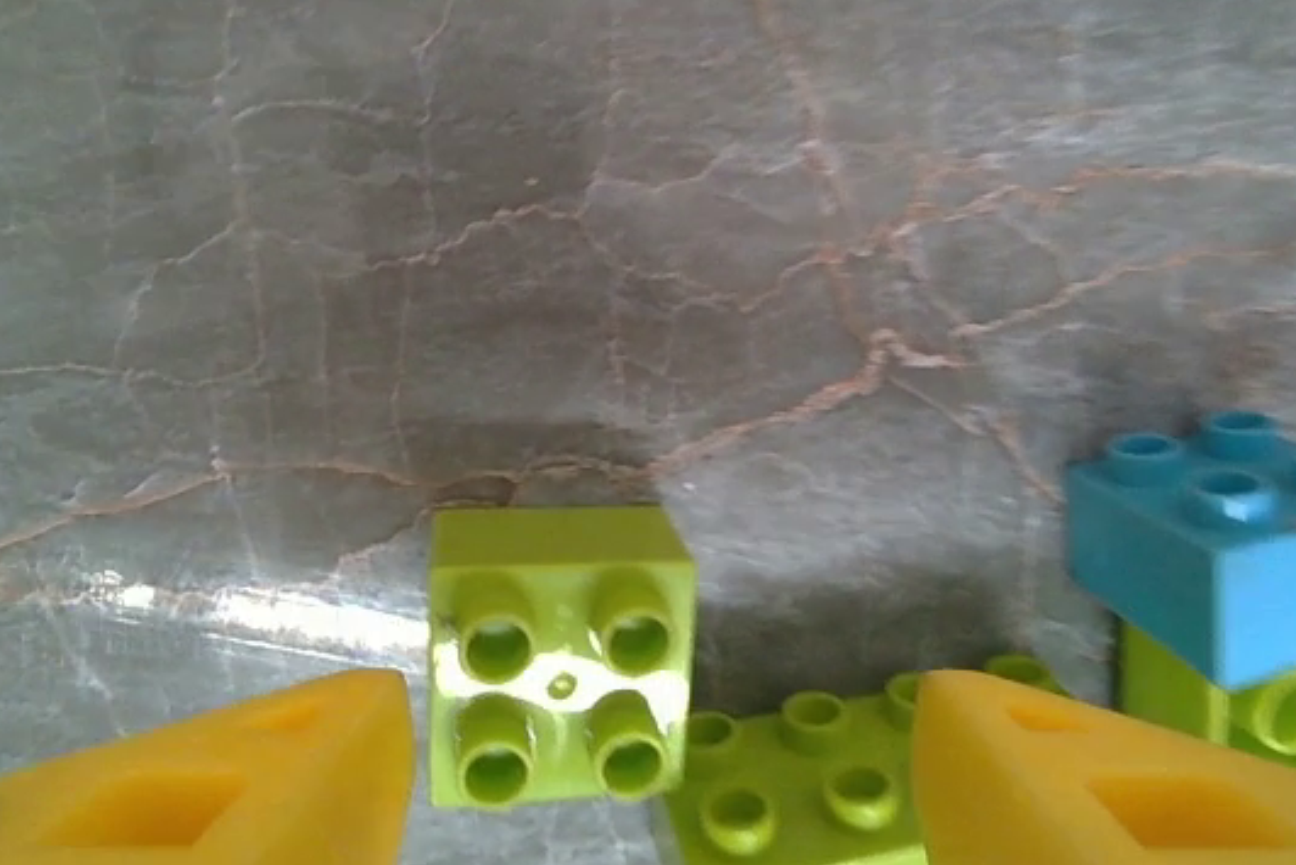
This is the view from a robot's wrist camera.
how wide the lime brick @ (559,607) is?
3.1 cm
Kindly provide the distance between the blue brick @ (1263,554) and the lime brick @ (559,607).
8.5 cm
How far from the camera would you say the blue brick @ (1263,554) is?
11.4 cm
